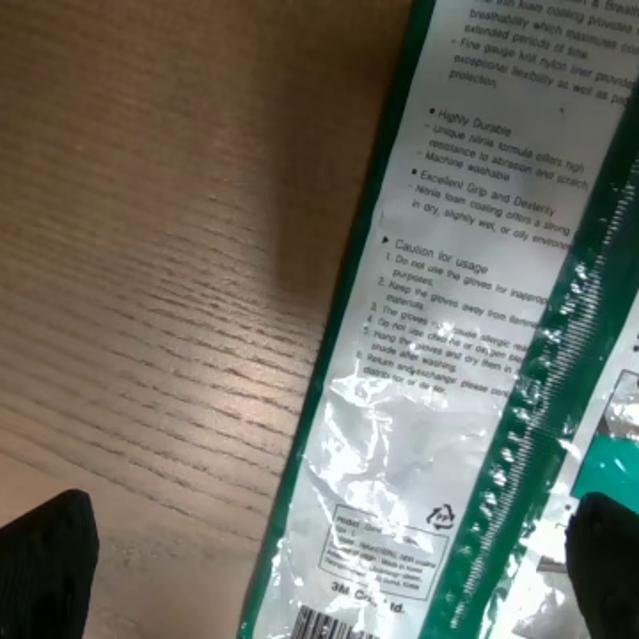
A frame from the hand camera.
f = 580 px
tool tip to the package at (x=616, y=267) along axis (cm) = 6.4
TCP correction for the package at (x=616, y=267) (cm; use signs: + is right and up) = 7.3, 2.1
